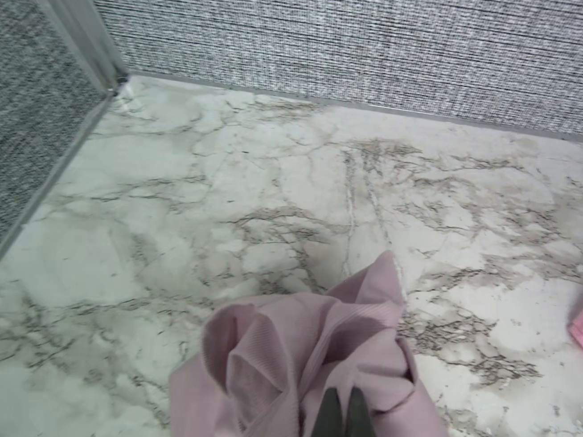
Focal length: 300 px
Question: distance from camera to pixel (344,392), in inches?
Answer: 3.4 in

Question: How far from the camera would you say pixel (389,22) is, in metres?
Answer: 0.387 m

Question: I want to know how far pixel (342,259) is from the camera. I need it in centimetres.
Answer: 32.1 cm

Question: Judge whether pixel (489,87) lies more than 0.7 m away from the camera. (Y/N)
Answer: N

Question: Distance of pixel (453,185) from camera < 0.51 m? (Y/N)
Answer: Y

